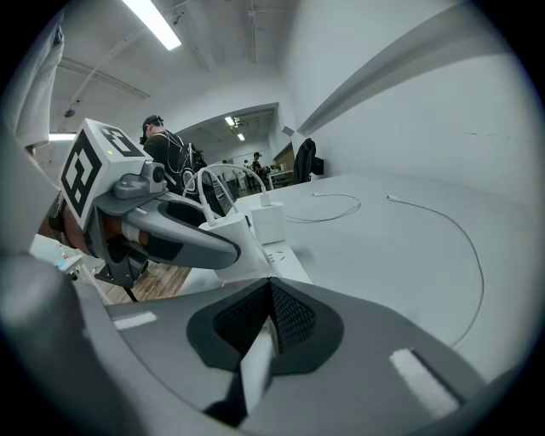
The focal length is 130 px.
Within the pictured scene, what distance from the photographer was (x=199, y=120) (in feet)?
6.829

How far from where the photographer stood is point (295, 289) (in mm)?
83

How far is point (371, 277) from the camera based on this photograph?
124 millimetres

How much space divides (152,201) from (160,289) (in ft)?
5.914

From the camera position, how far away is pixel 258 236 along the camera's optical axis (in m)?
0.178

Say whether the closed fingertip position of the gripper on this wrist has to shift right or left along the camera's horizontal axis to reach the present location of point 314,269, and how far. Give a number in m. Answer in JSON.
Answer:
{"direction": "right", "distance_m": 0.066}

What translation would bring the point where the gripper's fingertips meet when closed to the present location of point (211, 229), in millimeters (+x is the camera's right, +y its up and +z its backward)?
(-50, 41, -10)

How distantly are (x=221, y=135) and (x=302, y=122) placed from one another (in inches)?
162.32

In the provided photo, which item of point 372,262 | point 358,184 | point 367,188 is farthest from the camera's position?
point 358,184

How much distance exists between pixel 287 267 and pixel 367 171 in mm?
1327

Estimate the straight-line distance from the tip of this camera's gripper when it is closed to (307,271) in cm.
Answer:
8.3

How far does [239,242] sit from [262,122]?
5.838 meters

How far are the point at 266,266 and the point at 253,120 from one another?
19.313 feet

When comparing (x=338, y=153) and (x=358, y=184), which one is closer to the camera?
(x=358, y=184)

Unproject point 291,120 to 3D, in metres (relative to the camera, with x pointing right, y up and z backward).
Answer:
(0.403, 1.923, -2.183)

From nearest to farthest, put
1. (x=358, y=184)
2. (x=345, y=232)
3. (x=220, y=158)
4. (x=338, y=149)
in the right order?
1. (x=345, y=232)
2. (x=358, y=184)
3. (x=338, y=149)
4. (x=220, y=158)

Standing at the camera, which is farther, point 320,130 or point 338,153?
point 320,130

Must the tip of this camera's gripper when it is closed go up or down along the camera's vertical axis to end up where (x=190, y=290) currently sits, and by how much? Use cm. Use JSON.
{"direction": "down", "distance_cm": 5.5}

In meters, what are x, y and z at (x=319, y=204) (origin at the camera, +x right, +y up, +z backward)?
(0.152, 0.039, -0.387)

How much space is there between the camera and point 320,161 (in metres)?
1.703

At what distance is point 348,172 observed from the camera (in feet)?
4.275

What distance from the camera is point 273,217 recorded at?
6.81 inches

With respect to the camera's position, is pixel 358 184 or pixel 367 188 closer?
pixel 367 188

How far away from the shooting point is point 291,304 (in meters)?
0.073

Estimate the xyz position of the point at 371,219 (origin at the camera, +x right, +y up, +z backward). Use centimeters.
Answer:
(21.7, -0.5, -23.6)

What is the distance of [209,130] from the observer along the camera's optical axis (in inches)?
170.13

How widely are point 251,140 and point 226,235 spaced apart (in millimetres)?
5627
